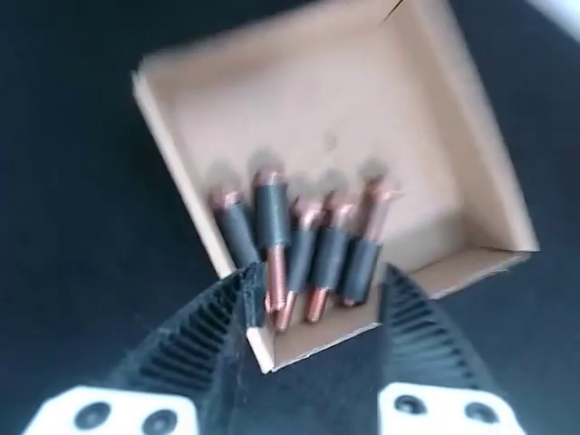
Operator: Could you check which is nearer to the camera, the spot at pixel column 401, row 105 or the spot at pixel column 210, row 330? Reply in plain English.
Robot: Of the spot at pixel column 210, row 330 and the spot at pixel column 401, row 105, the one nearer the lens is the spot at pixel column 210, row 330.
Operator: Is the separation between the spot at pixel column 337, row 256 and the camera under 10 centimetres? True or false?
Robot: False
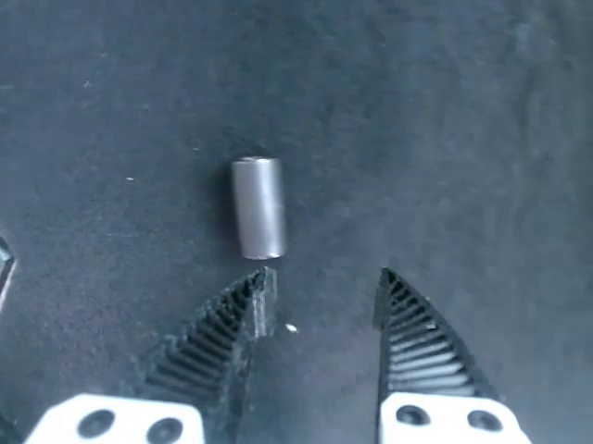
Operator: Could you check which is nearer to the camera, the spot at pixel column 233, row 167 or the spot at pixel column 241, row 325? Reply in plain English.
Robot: Of the spot at pixel column 241, row 325 and the spot at pixel column 233, row 167, the one nearer the lens is the spot at pixel column 241, row 325.
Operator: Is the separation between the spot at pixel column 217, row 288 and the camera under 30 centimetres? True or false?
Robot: True
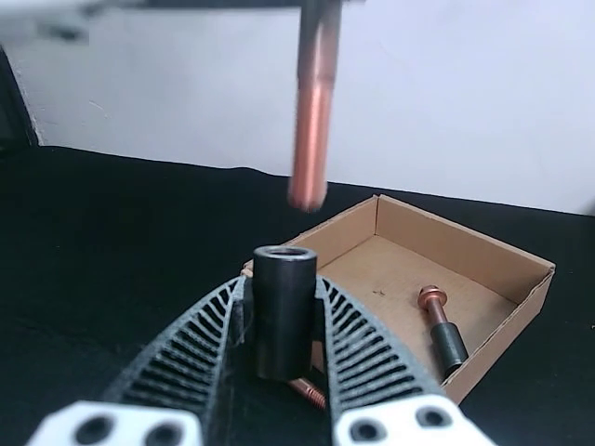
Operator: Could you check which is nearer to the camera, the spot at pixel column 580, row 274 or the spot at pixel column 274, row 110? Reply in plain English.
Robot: Of the spot at pixel column 274, row 110 and the spot at pixel column 580, row 274, the one nearer the lens is the spot at pixel column 580, row 274.
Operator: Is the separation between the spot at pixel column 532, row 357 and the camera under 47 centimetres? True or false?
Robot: True
